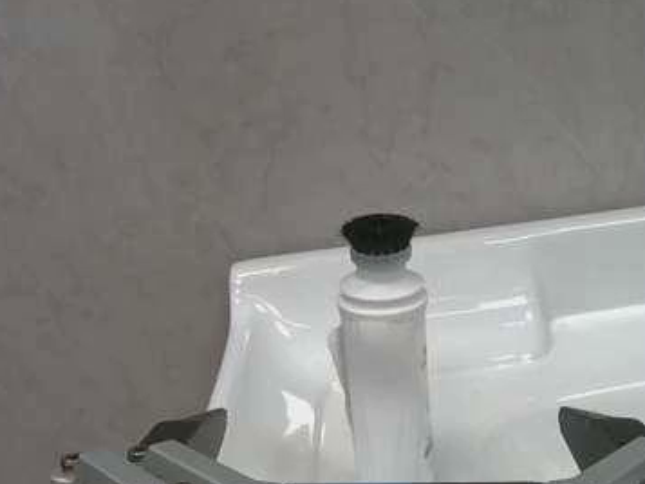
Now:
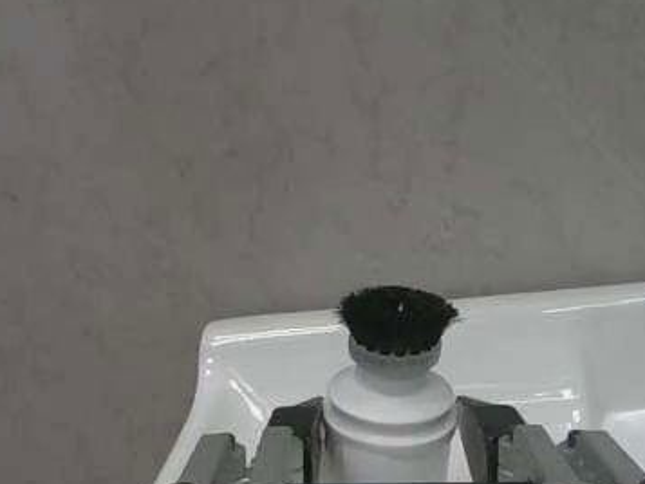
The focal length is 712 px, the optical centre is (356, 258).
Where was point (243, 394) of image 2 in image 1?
[269, 315]
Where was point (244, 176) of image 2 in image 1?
[259, 142]
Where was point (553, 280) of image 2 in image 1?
[508, 217]
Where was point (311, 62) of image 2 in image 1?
[312, 48]
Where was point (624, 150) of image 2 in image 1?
[559, 112]
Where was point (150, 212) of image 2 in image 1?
[181, 174]
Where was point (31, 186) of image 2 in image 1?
[79, 157]
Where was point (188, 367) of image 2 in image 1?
[215, 303]
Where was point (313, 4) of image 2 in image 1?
[312, 1]
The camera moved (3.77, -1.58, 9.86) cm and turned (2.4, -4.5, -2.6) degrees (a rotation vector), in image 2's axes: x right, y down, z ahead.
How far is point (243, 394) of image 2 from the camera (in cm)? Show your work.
Same point in image 1: (269, 315)
Lens distortion: small
Corrected for the turn = (269, 315) rotated by (-2.4, 4.5, 2.6) degrees = (322, 342)
Shift in x = 322 - 243 = 79 px
Pixels from centre = 322 - 356 = -34 px
Depth = (focal length × move right - pixels from centre × move ahead) / shift = (712 × 3.77 - (-34) × 9.86) / 79 = (2684.24 - (-335.24)) / 79 = 3019.48 / 79 = 38.2 cm
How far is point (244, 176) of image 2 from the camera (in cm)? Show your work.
Same point in image 1: (259, 142)
Lens distortion: small
Corrected for the turn = (259, 142) rotated by (-2.4, 4.5, 2.6) degrees = (320, 170)
Shift in x = 320 - 244 = 76 px
Pixels from centre = 320 - 356 = -36 px
Depth = (focal length × move right - pixels from centre × move ahead) / shift = (712 × 3.77 - (-36) × 9.86) / 76 = (2684.24 - (-354.96)) / 76 = 3039.2 / 76 = 40.0 cm
